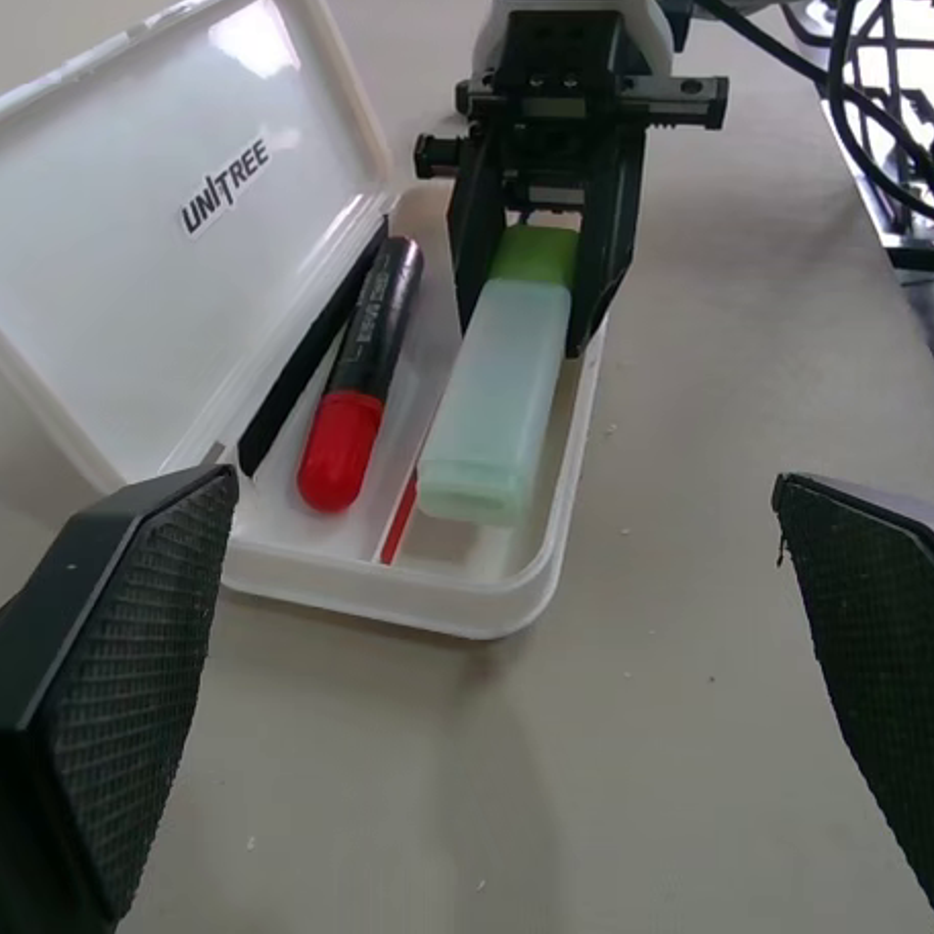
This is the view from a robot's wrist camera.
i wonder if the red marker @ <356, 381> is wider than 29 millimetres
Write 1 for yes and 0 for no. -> 0
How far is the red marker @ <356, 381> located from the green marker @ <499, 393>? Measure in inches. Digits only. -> 1.9
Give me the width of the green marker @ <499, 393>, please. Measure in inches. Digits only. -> 1.0
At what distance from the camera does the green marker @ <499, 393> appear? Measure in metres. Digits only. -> 0.204
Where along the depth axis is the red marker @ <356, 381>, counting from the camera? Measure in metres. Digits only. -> 0.232
